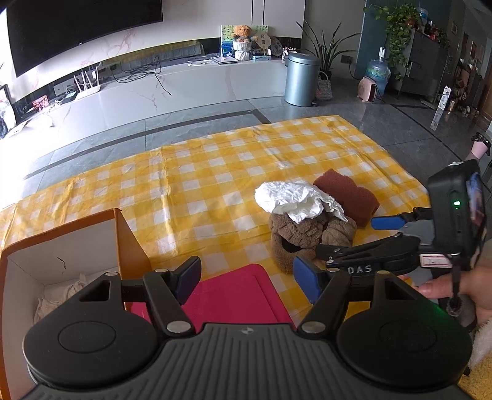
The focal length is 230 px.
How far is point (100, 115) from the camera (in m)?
1.24
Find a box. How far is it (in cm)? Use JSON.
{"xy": [94, 245], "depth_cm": 23.6}
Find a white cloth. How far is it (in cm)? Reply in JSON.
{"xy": [299, 199], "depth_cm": 26.8}
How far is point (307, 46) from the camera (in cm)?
163.8
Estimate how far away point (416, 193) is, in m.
0.41
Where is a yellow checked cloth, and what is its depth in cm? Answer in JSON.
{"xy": [185, 198], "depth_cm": 37.8}
